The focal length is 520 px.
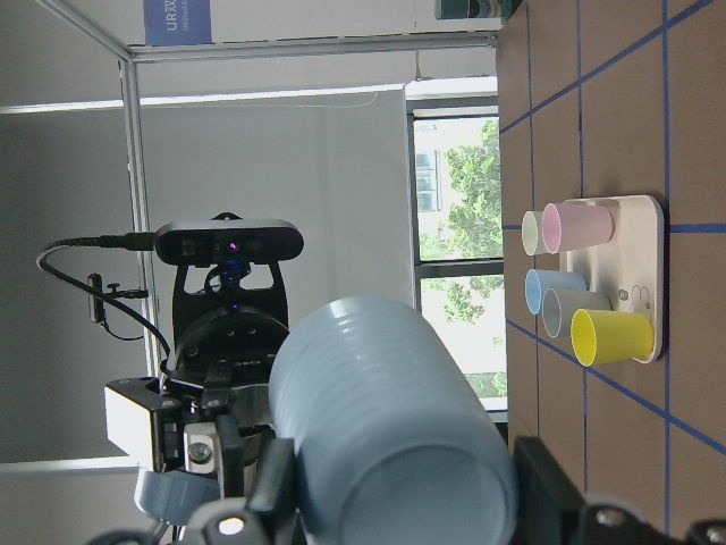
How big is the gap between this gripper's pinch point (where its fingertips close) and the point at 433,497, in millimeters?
32

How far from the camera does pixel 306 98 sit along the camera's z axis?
2.273m

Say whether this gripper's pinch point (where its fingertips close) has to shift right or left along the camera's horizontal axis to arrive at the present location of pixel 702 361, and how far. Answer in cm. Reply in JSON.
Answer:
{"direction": "right", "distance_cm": 36.4}

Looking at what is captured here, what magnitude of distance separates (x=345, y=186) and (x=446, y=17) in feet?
3.720

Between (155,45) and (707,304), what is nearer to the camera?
(707,304)

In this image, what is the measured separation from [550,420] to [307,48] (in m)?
1.057

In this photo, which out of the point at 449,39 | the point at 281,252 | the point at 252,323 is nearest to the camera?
the point at 252,323

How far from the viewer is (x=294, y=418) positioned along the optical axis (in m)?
0.149

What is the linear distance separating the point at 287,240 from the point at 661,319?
54.0cm

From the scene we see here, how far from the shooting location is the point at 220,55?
131.5 centimetres

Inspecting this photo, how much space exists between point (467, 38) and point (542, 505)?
4.502 feet

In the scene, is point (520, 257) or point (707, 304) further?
point (520, 257)

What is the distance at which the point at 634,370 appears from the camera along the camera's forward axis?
0.740 m

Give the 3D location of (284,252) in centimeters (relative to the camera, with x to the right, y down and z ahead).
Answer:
(-5.3, -1.0, 32.6)

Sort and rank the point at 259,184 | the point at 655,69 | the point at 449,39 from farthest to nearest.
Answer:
the point at 259,184, the point at 449,39, the point at 655,69

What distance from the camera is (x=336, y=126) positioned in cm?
228.5

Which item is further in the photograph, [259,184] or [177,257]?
[259,184]

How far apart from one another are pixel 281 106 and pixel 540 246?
167.3 cm

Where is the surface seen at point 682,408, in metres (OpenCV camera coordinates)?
(0.377, 0.168, 0.631)

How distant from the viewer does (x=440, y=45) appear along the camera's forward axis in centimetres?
133.4

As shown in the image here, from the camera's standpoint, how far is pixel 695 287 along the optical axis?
593 mm

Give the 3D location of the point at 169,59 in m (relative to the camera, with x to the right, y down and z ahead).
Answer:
(-0.492, -0.516, 1.289)

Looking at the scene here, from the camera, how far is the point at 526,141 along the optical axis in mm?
1134

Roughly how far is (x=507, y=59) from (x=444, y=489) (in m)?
1.277

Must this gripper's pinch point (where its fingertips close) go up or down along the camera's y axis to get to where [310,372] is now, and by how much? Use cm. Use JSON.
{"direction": "up", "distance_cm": 2.9}

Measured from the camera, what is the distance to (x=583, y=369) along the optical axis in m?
0.912

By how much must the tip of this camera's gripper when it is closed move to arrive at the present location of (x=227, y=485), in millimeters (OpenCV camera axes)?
(-69, 28, 55)
